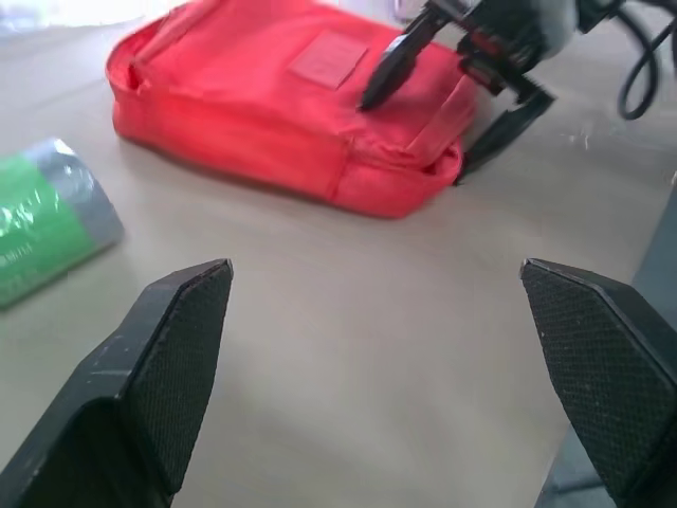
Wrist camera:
[request] Work out how much farther the spot at pixel <359, 48> lies from the camera than the spot at pixel <214, 92> does. (Unit: millimeters)
[reply] approx. 60 millimetres
[request] Let me check the distance from the spot at pixel <214, 92> to the spot at pixel <581, 129>. (Unit: millimeters)
[reply] approx. 245 millimetres
[request] depth from camera for the spot at pixel <111, 228>
(Unit: millimeters)
[reply] approx. 204 millimetres
[request] Range to the spot at pixel <581, 129>, in millimeters?
[reply] approx. 282 millimetres
[request] The spot at pixel <202, 108> is it farther from camera than the spot at pixel <144, 334>?
[reply] yes
